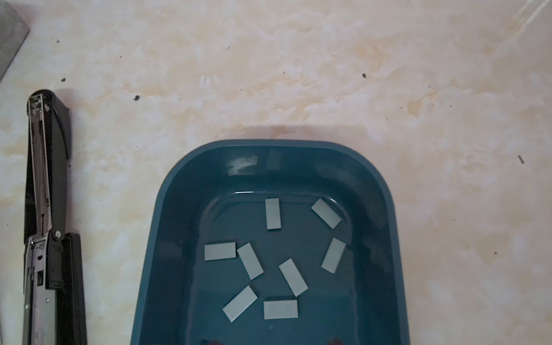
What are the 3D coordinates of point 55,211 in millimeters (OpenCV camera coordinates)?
(-190, 32, 241)

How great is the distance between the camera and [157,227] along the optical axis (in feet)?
0.618

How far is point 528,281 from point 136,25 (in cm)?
46.5

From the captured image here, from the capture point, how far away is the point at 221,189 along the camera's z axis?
25.1 cm

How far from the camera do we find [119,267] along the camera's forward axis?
24.4cm

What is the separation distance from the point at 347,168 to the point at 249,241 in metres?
0.101

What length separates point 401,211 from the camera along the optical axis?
10.15 inches

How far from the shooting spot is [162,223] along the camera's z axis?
19.3 centimetres

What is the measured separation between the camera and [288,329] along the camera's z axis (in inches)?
8.62

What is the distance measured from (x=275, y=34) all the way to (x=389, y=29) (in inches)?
5.14

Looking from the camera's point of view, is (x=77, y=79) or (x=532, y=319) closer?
(x=532, y=319)

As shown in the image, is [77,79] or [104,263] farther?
[77,79]

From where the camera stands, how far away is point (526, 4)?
350mm

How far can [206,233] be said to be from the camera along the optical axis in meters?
0.246

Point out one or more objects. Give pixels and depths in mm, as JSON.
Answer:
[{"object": "blue tray", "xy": [158, 290], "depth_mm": 185}]

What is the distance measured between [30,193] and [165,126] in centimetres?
12.8

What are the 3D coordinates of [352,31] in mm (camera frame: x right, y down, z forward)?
(87, -150, 340)

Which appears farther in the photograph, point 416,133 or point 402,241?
point 416,133
